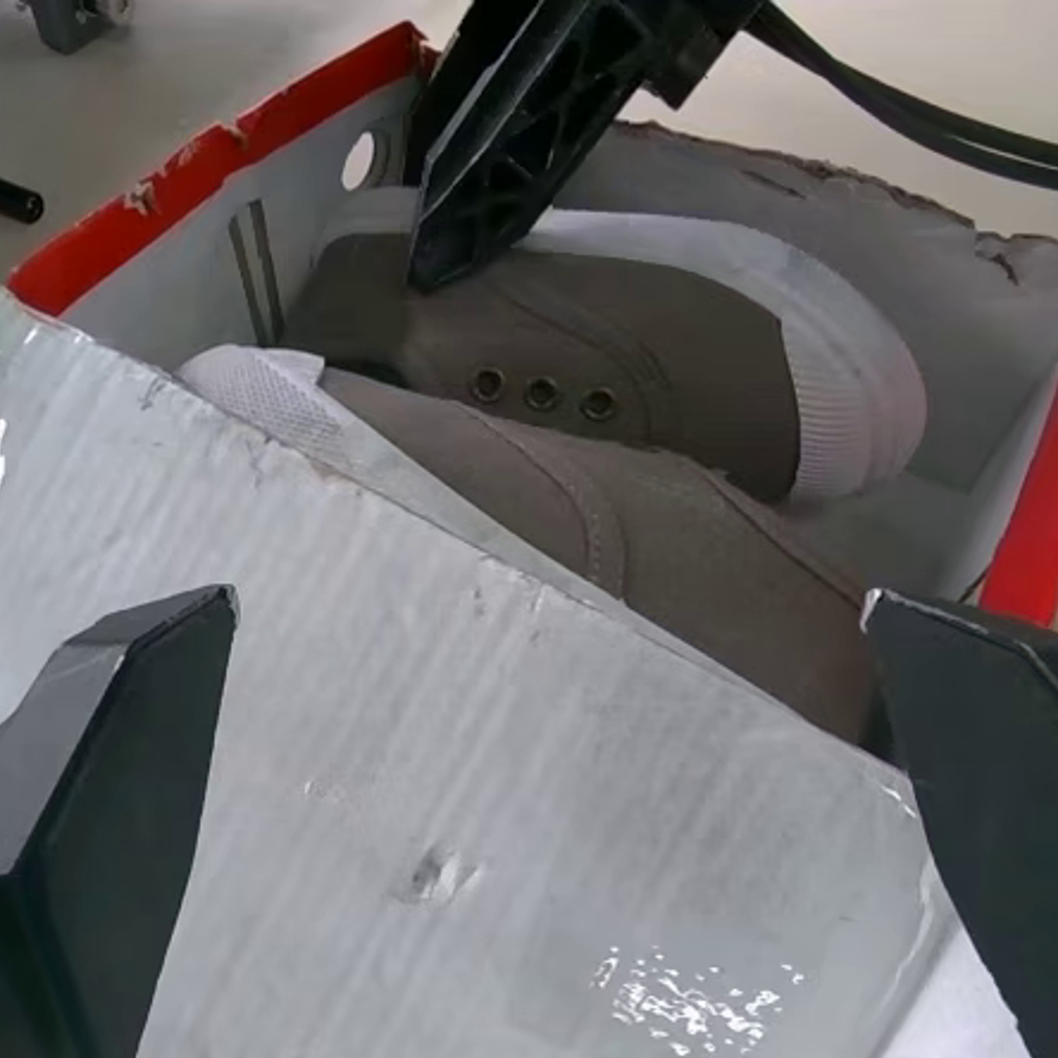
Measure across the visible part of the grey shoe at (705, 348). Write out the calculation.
Actual span ≈ 14.7 cm
Edges: (329, 231), (923, 416)
Span in the image = √((923 − 329)² + (416 − 231)²) = 622 px
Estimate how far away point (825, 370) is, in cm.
18.9
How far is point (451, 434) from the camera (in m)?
0.179
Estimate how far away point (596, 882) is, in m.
0.134
